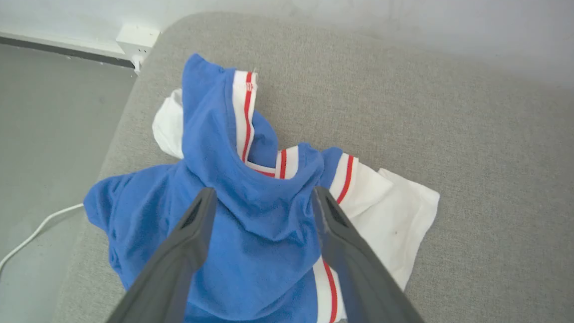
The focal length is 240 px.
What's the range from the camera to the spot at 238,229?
7.3 in

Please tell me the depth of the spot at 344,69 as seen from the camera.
12.5 in

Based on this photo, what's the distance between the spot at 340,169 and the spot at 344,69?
6.2 in

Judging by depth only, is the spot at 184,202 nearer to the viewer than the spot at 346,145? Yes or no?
yes

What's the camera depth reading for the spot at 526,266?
9.4 in

